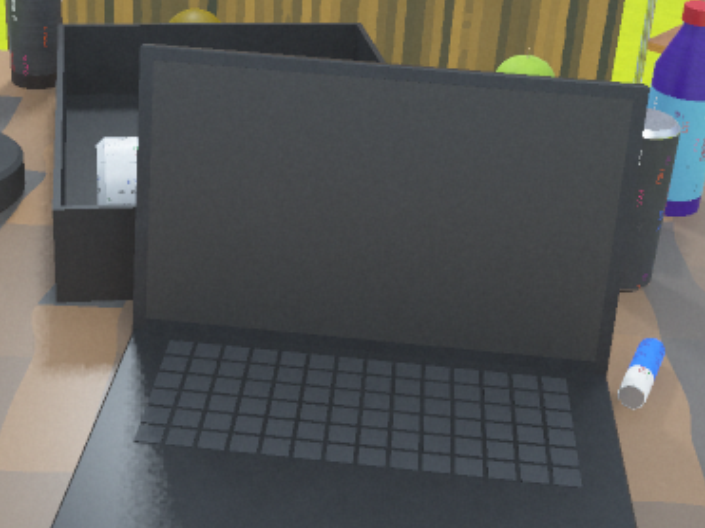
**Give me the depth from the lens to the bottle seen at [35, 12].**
~121.0 cm

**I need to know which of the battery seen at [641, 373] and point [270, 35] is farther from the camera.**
Point [270, 35]

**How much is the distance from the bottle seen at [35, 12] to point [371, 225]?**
~55.2 cm

